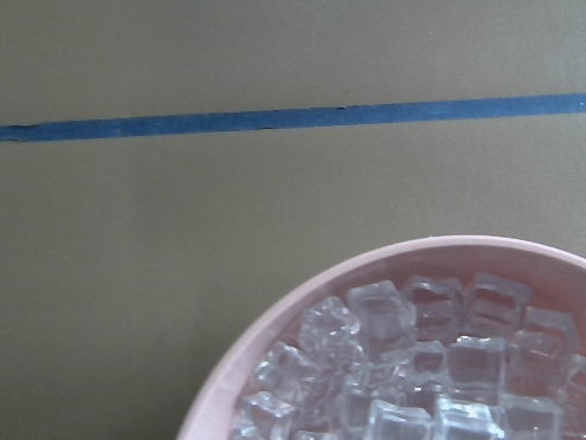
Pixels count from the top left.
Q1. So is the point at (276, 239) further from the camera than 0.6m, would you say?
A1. Nope

